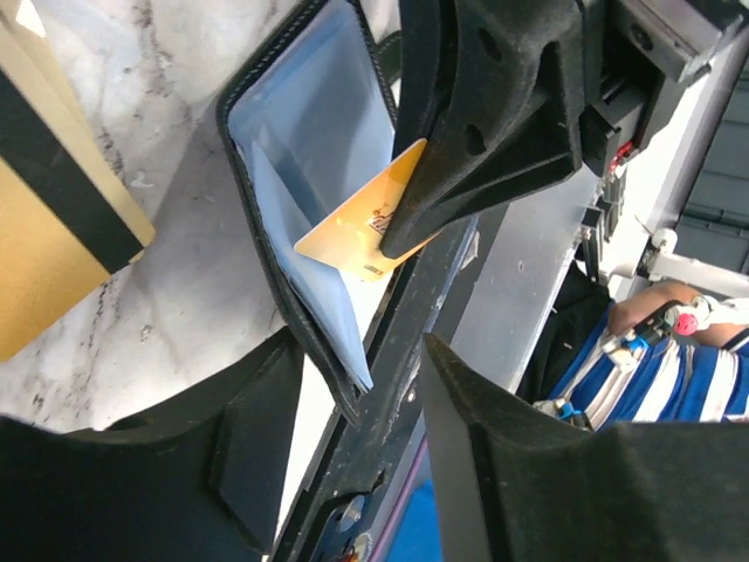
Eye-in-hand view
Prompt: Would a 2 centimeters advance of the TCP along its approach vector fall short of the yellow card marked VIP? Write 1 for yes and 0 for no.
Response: 1

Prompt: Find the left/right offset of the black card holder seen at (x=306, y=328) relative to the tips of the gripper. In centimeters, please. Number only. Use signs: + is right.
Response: -1.7

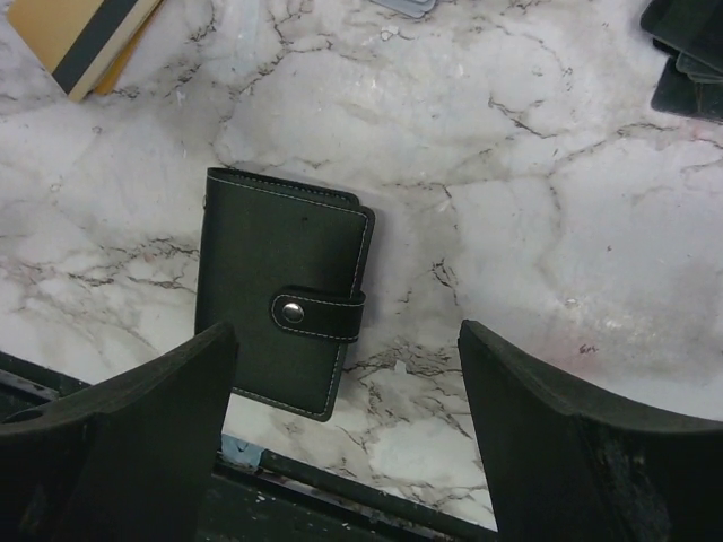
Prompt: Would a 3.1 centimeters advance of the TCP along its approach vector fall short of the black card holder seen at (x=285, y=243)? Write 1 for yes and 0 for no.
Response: 1

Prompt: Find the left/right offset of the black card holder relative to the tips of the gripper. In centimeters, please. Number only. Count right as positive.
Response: -2.8

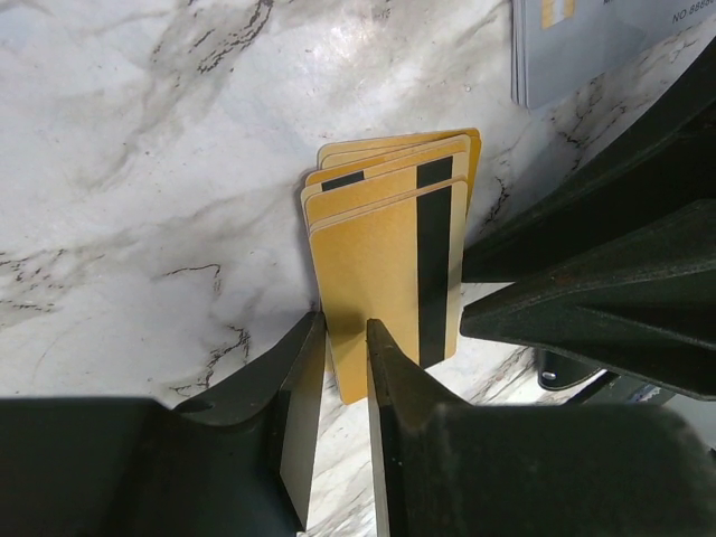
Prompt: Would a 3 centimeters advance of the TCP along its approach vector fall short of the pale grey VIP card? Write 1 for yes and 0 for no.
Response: 1

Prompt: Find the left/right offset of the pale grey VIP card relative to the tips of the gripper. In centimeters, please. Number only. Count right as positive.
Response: 7.0

